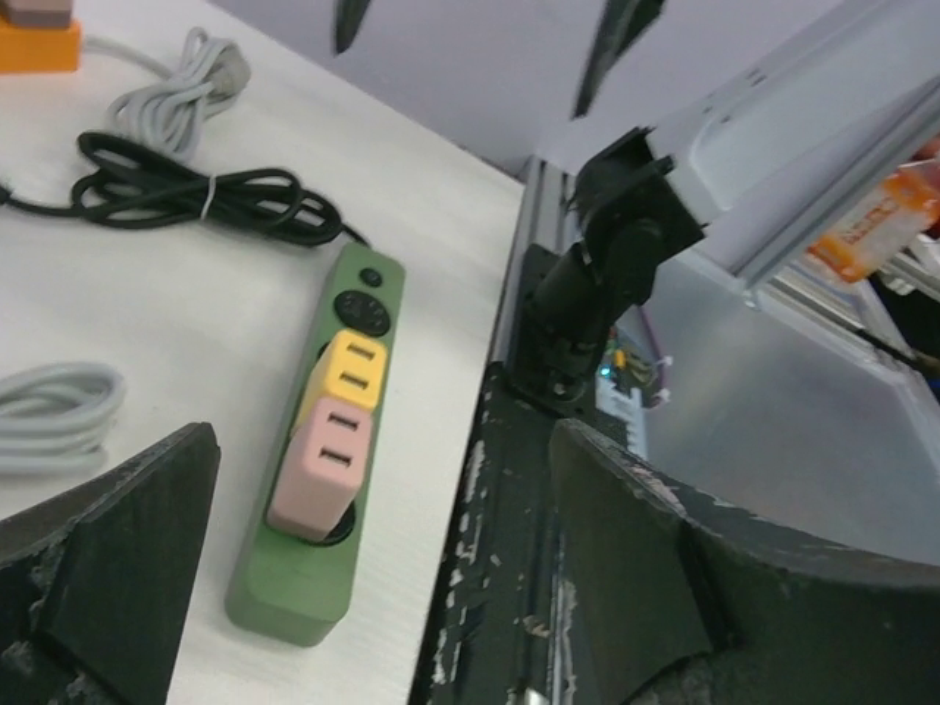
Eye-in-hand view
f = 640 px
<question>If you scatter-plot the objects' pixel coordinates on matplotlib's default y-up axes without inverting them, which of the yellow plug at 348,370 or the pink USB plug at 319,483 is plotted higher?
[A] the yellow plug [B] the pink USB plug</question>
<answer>[B]</answer>
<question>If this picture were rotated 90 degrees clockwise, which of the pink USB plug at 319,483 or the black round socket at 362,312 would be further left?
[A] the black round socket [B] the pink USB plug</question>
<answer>[B]</answer>
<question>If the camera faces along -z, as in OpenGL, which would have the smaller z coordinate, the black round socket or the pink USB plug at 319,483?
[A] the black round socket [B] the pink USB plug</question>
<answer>[A]</answer>
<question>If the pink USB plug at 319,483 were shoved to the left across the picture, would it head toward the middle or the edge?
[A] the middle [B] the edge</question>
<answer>[B]</answer>
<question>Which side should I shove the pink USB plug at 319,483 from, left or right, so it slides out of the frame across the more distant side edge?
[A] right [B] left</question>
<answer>[B]</answer>
